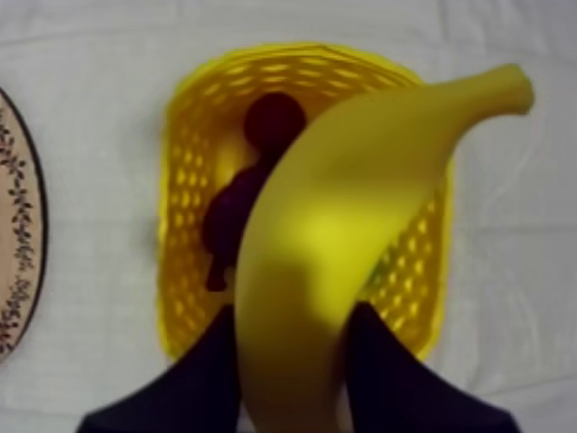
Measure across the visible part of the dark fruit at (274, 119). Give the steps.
Physical size ~ 4.4 cm
Edges: (254, 145), (293, 98)
Size in the image = sqrt((293 - 254)**2 + (145 - 98)**2) = 61 px
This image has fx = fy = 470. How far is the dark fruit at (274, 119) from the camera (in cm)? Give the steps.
Depth = focal length * physical size / size in the image = 470 * 4.4 / 61 = 33.9 cm
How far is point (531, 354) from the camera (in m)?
0.415
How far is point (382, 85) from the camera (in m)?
0.292
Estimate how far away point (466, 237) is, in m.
0.399
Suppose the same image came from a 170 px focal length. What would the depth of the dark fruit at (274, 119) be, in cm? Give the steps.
Depth = focal length * physical size / size in the image = 170 * 4.4 / 61 = 12.3 cm
